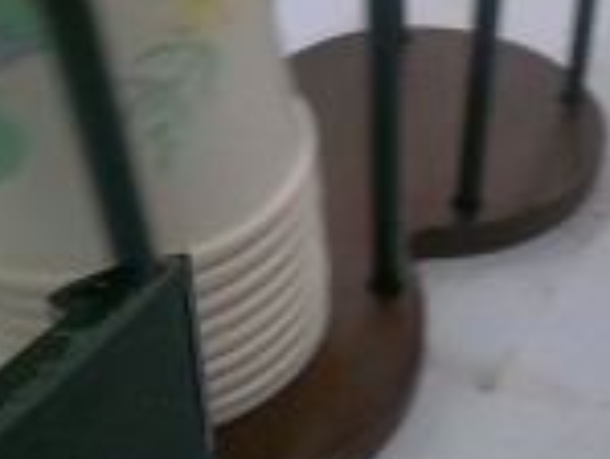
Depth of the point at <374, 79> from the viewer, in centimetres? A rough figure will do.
18 centimetres
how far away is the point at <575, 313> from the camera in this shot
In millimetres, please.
216 millimetres
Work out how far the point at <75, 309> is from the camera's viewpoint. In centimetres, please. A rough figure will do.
9 centimetres
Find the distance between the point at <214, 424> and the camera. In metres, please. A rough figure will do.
0.18 metres
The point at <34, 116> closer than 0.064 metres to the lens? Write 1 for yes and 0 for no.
0
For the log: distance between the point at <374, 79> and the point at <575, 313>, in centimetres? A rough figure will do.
8 centimetres
